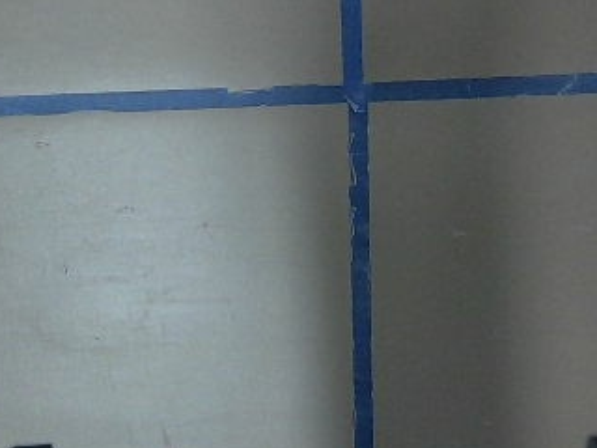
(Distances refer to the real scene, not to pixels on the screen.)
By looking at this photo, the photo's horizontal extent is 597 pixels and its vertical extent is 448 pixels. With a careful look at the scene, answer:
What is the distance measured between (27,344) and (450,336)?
0.220m

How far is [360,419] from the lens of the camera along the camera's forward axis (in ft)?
1.534

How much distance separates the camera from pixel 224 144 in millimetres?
427

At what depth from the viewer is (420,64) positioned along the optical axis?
420 mm

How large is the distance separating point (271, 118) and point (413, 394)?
6.42 inches

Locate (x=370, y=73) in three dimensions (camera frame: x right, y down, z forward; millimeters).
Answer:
(35, -73, 420)

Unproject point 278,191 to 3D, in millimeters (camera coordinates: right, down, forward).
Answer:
(-10, -16, 434)

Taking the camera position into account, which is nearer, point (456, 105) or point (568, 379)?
point (456, 105)

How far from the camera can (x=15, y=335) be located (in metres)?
0.449

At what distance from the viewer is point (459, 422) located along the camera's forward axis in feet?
1.541

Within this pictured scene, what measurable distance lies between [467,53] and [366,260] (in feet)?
0.376

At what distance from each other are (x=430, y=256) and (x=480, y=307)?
0.038 m

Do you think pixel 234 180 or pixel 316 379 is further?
pixel 316 379

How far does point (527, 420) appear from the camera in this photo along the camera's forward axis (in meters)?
0.471

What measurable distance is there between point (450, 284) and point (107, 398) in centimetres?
18.8

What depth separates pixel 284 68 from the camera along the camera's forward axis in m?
0.418

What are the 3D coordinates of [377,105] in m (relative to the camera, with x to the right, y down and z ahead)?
(0.039, -0.058, 0.425)

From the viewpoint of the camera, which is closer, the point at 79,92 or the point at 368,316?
the point at 79,92

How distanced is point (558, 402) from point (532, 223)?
98mm

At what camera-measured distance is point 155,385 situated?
1.506ft

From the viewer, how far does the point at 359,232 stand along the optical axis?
1.448 feet
